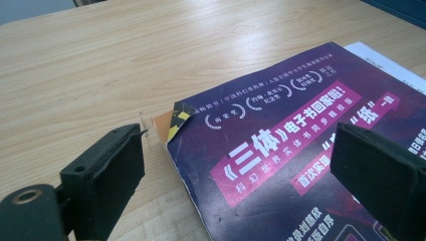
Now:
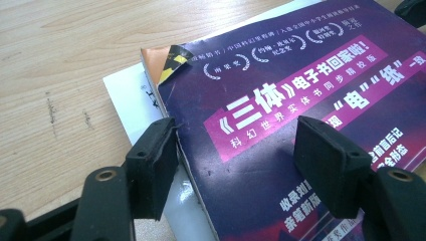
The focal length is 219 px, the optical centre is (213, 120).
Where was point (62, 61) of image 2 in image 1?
[150, 88]
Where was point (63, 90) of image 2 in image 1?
[153, 112]
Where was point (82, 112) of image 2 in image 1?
hidden
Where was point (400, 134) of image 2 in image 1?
out of view
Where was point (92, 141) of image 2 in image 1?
hidden
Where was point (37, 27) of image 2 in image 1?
[128, 61]
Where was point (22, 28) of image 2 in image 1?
[117, 62]
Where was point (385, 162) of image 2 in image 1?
out of view
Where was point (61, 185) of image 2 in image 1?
[158, 187]
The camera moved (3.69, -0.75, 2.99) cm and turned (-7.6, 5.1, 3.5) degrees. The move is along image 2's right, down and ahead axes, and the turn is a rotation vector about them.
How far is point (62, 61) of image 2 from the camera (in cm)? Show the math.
Match in image 1: (150, 88)
Lens distortion: small
With the camera's turn undone = (150, 88) rotated by (7.6, -5.1, -3.5) degrees = (123, 61)
Parallax in x = 123 − 62 = 61 px
Pixels from centre = 123 − 213 = -90 px
Depth = (focal length × move right − pixels from centre × move ahead) / parallax = (219 × 3.69 − (-90) × 2.99) / 61 = (808.11 − (-269.1)) / 61 = 1077.21 / 61 = 17.7 cm
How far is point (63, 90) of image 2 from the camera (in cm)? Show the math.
Match in image 1: (153, 112)
Lens distortion: small
With the camera's turn undone = (153, 112) rotated by (7.6, -5.1, -3.5) degrees = (129, 86)
Parallax in x = 129 − 63 = 66 px
Pixels from centre = 129 − 213 = -84 px
Depth = (focal length × move right − pixels from centre × move ahead) / parallax = (219 × 3.69 − (-84) × 2.99) / 66 = (808.11 − (-251.16)) / 66 = 1059.27 / 66 = 16.0 cm
